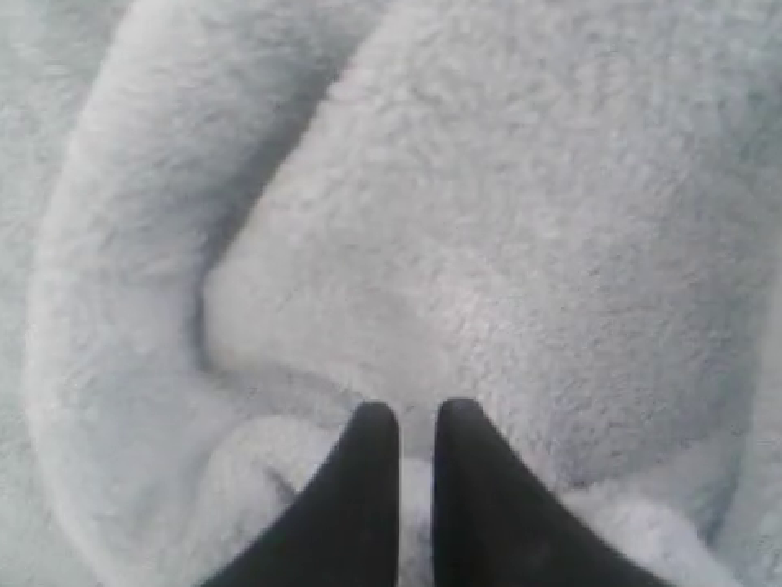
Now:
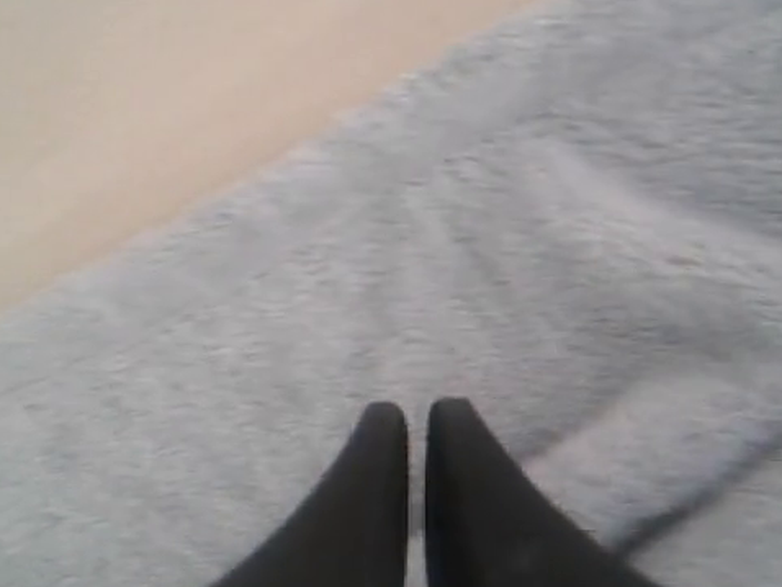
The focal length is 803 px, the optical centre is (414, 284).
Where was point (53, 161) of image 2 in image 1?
out of view
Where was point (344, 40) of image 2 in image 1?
out of view
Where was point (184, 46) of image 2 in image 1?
out of view
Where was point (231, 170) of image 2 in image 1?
out of view
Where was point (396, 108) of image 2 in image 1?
out of view
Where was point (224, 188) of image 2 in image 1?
out of view
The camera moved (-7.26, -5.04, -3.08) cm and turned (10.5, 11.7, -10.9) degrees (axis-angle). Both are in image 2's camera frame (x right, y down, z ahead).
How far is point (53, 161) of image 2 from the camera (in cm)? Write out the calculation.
Match in image 1: out of view, so can't triangulate
Depth by eye ≈ 19.9 cm
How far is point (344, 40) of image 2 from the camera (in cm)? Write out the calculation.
Match in image 1: out of view, so can't triangulate
Depth by eye ≈ 18.2 cm
